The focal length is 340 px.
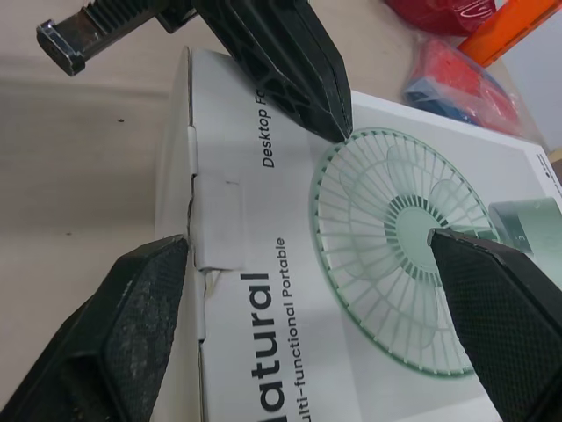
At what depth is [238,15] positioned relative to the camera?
11.6cm

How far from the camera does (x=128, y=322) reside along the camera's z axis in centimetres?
6.3

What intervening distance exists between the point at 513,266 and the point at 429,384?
7.3 centimetres

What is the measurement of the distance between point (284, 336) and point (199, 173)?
0.195ft

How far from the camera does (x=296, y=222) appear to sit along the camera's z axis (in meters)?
0.125

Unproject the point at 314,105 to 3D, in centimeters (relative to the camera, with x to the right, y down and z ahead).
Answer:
(1.2, -4.1, 13.2)

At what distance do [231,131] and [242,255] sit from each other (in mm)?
48

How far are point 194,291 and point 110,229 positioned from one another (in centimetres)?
9.8

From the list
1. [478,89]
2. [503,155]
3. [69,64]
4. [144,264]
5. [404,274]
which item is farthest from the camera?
[478,89]

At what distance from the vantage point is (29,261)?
15.4 centimetres

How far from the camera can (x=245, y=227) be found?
115 millimetres

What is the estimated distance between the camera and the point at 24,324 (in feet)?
0.474

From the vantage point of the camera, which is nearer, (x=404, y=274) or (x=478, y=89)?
(x=404, y=274)

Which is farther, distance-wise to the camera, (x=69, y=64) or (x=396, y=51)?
(x=396, y=51)

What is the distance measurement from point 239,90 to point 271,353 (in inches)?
3.93

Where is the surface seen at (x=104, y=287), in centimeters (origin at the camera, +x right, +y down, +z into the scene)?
(-3.5, 1.4, 6.6)

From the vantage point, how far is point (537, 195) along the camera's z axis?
218mm

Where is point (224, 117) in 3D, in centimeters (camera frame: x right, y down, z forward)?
(-2.2, -3.6, 13.0)

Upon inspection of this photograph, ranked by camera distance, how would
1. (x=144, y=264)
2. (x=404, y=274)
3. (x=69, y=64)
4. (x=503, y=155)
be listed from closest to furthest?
1. (x=144, y=264)
2. (x=69, y=64)
3. (x=404, y=274)
4. (x=503, y=155)

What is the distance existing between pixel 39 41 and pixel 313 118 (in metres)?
0.094

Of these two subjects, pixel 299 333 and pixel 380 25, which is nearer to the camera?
pixel 299 333

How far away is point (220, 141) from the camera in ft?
0.409

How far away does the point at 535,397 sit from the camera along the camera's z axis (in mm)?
61
